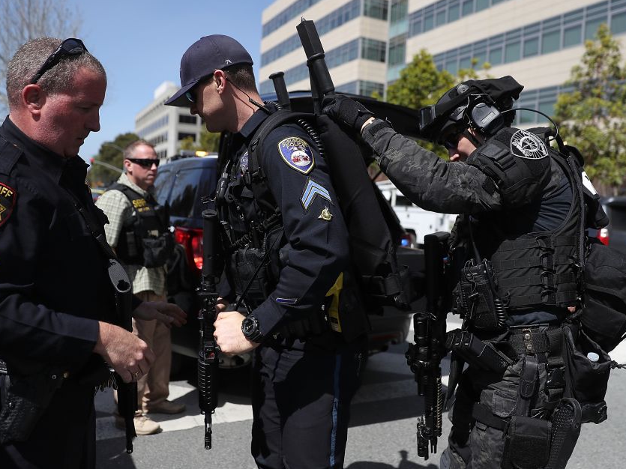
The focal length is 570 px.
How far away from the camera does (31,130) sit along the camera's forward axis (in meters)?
1.74

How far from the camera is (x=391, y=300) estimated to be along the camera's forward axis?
214 centimetres

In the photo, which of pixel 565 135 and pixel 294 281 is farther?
pixel 565 135

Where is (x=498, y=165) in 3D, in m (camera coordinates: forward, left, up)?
(2.11, -0.69, 0.25)

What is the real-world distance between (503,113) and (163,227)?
2640 mm

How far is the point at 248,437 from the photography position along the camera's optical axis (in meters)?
3.83

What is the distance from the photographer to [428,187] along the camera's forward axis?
2.11 m

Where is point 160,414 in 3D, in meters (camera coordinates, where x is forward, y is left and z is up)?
(4.25, 1.14, -1.34)

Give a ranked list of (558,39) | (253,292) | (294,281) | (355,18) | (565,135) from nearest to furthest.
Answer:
1. (294,281)
2. (253,292)
3. (565,135)
4. (558,39)
5. (355,18)

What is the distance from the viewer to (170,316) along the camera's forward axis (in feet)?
7.66

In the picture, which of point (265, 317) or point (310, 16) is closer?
point (265, 317)

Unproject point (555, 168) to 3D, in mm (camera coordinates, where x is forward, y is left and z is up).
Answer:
(2300, -979, 268)

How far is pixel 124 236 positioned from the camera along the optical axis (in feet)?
13.3

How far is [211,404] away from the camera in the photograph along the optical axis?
223 centimetres

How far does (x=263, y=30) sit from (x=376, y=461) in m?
57.9

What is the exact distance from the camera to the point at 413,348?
256cm

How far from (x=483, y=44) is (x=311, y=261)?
3316 centimetres

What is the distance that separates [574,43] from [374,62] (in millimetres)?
16351

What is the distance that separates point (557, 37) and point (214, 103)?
2992cm

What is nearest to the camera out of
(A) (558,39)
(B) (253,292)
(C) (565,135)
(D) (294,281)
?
(D) (294,281)

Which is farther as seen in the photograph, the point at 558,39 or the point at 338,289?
the point at 558,39

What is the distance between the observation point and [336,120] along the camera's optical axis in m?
2.33

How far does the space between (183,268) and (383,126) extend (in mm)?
2414
